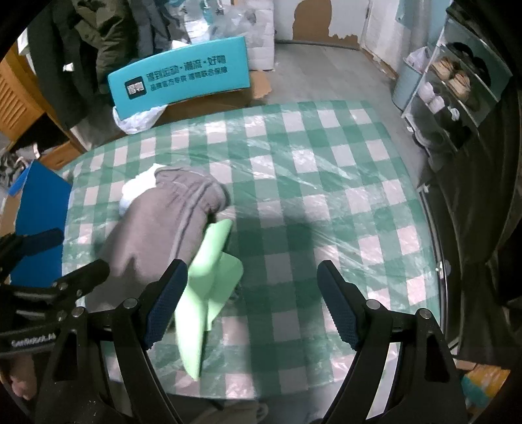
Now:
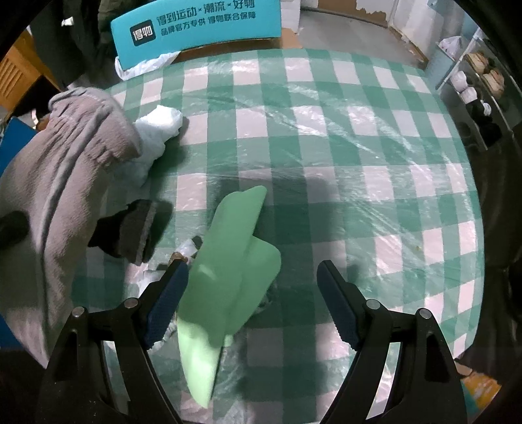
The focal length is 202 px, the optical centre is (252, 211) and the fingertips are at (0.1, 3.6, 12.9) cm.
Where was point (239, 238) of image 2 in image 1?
[212, 252]
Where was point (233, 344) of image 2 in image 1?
[212, 328]
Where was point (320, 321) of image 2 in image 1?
[275, 311]
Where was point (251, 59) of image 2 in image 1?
[219, 121]
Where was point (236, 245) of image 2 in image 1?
[210, 257]
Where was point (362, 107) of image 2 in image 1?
[304, 150]
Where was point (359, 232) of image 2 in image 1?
[301, 245]
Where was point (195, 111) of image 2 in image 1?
[181, 165]
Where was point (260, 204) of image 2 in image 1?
[228, 231]
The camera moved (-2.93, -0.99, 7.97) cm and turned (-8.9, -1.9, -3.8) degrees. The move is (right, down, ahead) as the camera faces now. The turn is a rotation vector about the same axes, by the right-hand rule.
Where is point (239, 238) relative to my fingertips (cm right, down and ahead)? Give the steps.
Same point in image 1: (212, 252)
Lens distortion: too large to triangulate
Depth by eye ~ 13.8 cm
Right of the camera = (x - centre x) * depth / focal length = (239 - 252) * 13.8 / 202 = -0.9 cm
Down from the camera = (y - centre y) * depth / focal length = (238 - 211) * 13.8 / 202 = 1.8 cm
Offset = (right, down, depth) - fingertips = (-0.9, 1.8, 13.8) - (0.1, 3.6, 12.9) = (-1.0, -1.8, 0.9) cm
Would the fingertips close on that exact spot? maybe
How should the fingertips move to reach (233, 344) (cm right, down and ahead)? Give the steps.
Same point in image 1: (212, 328)
Lens distortion: noticeable, but triangulation still works here
With the camera's turn undone = (212, 328) rotated by (8.9, 1.9, 3.8) degrees = (215, 286)
Disparity in y = 286 - 344 = -58 px
Pixels from centre = 286 - 211 = 75 px
Depth = (focal length * move down - pixels from centre * move ahead) / disparity = (202 * (-0.99) - 75 * 7.97) / (-58) = (-199.98 - 597.75) / (-58) = -797.73 / (-58) = 13.8 cm
Right of the camera ~ -1.6 cm
Down from the camera ~ 10.9 cm
Offset = (right, down, depth) - fingertips = (-1.6, 10.9, 13.8) - (0.1, 3.6, 12.9) = (-1.7, 7.3, 0.9) cm
Would the fingertips close on that exact spot? no
